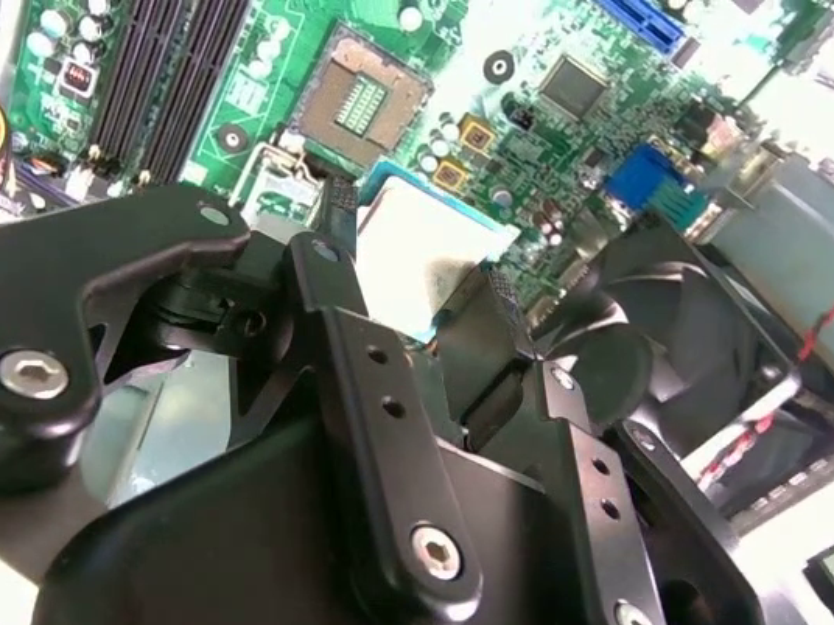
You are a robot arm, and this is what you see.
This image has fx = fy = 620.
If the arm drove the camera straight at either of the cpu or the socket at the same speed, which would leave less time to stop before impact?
The cpu.
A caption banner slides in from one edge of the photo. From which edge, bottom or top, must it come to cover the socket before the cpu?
Top.
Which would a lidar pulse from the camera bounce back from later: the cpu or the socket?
The socket.
